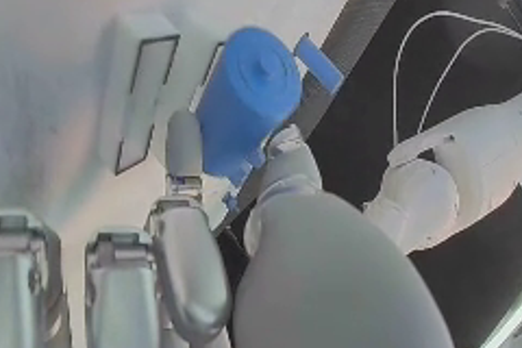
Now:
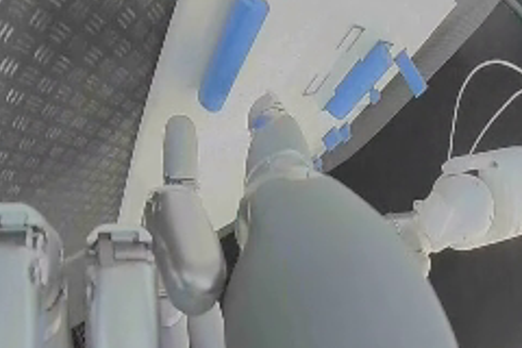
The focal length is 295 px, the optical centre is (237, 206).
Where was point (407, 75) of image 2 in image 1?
[318, 71]
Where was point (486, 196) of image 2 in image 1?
[446, 182]
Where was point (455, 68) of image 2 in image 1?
[388, 36]
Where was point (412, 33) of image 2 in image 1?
[314, 12]
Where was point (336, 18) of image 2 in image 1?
[121, 44]
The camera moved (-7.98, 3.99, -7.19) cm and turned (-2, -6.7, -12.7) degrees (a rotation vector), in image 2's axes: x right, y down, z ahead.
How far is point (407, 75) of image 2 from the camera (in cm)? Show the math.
In image 1: (318, 71)
Lens distortion: too large to triangulate
Estimated depth ≈ 27.7 cm
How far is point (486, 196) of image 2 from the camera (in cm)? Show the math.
In image 1: (446, 182)
Lens distortion: too large to triangulate
Estimated depth ≈ 32.0 cm
